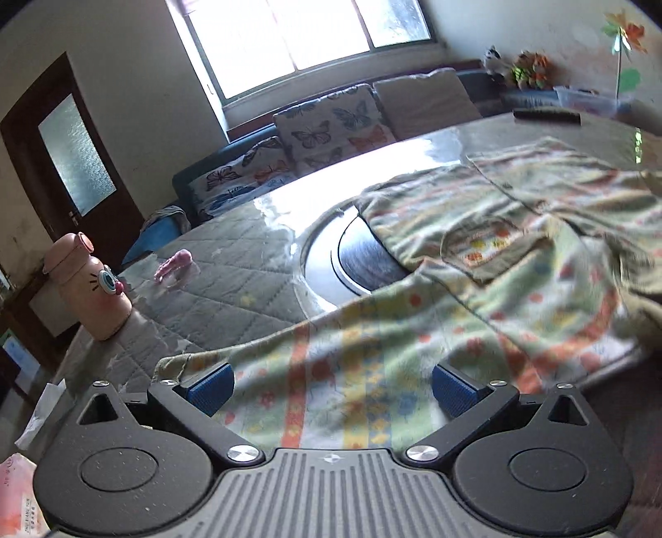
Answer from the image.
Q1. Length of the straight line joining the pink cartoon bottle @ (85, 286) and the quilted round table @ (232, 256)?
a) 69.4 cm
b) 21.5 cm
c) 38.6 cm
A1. b

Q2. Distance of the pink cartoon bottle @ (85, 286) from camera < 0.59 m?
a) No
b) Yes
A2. b

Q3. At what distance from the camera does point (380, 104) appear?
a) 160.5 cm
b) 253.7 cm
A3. a

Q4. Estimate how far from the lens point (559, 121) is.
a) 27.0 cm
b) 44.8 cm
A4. b

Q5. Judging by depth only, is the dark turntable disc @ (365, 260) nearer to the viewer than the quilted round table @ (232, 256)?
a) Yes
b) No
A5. a

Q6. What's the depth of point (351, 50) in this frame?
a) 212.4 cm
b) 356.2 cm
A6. a

